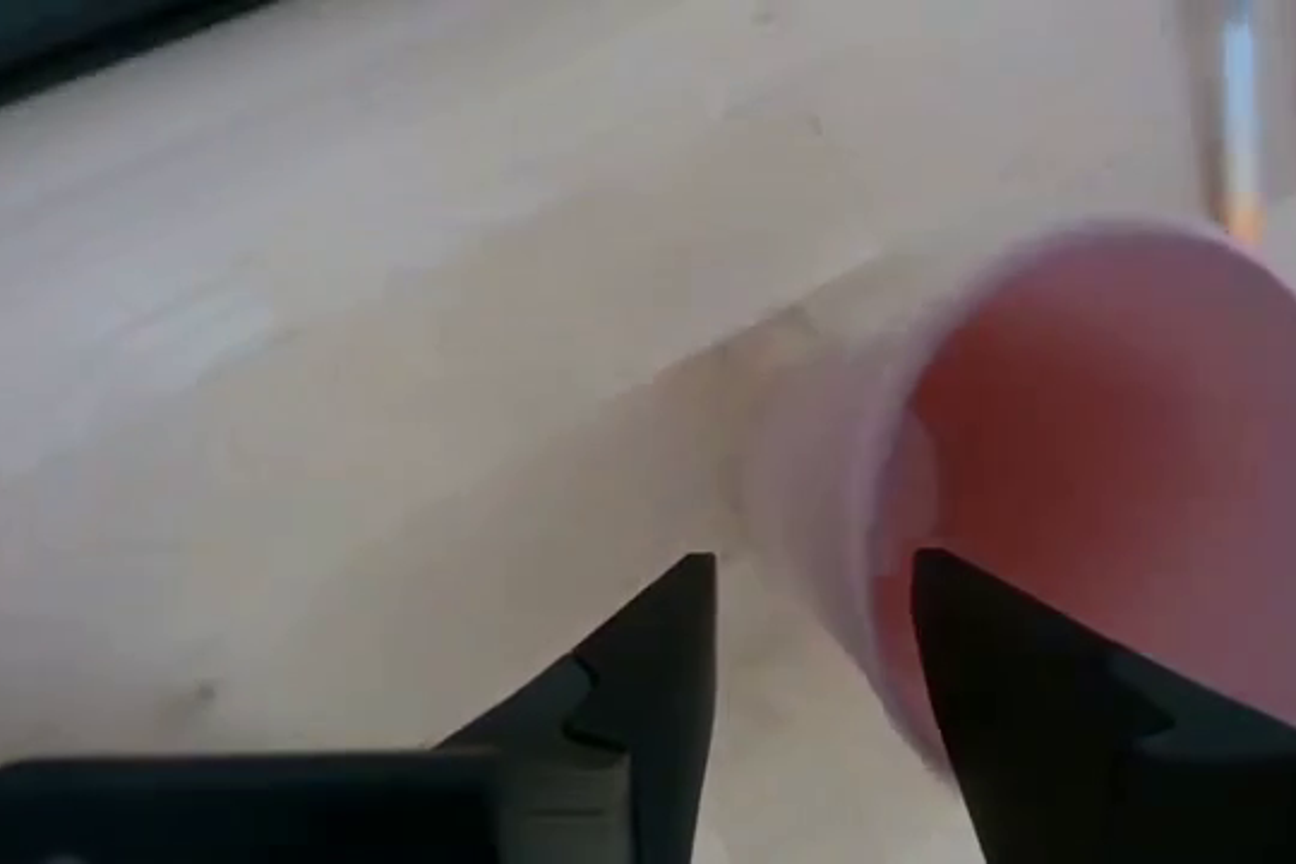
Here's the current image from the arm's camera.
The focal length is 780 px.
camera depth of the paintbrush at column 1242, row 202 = 240 millimetres.
